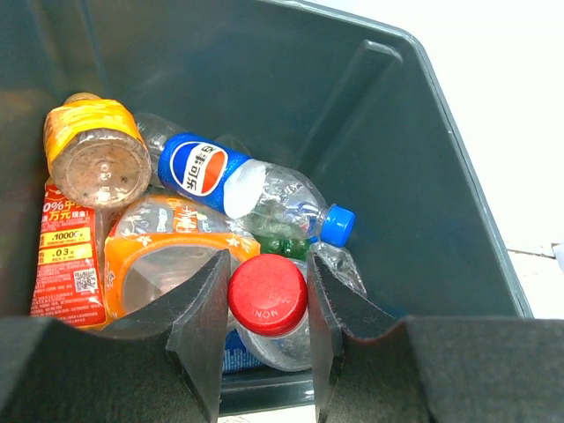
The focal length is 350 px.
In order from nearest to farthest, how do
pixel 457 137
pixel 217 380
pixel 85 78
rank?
1. pixel 217 380
2. pixel 457 137
3. pixel 85 78

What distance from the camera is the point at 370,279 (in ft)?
1.066

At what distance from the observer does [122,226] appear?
0.242 metres

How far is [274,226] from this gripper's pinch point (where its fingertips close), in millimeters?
127

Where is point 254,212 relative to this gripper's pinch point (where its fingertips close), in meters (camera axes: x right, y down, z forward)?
(-0.018, -0.021, 0.126)

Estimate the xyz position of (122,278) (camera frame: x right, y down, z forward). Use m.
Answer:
(-0.105, 0.040, 0.221)

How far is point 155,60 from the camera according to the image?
28.6 cm

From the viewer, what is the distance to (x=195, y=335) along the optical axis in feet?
0.289

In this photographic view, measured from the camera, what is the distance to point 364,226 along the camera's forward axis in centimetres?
33.7

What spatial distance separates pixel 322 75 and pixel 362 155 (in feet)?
0.282

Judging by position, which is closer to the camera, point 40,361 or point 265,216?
point 40,361

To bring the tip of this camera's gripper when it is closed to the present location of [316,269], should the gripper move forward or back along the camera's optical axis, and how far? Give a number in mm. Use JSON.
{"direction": "back", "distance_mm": 30}

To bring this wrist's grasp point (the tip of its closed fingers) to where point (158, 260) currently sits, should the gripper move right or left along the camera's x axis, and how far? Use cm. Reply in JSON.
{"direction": "left", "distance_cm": 7.7}

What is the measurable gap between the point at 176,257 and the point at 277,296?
12.9 centimetres

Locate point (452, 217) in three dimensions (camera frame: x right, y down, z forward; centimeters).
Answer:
(11.9, 0.1, 24.4)

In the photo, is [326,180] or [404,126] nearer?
[404,126]

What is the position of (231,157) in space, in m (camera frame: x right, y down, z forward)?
(-0.044, -0.048, 0.285)

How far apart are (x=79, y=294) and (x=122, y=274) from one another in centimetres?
3.0

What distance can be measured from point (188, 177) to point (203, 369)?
0.214 m

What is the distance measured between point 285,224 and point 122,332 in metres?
0.212

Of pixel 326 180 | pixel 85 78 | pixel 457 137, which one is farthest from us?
pixel 326 180

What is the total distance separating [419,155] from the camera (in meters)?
0.277

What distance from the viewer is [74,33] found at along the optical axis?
25.2cm

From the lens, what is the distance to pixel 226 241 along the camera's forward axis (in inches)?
9.61

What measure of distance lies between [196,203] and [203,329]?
0.211 m

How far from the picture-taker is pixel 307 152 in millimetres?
414

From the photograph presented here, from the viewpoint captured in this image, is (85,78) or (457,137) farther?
(85,78)
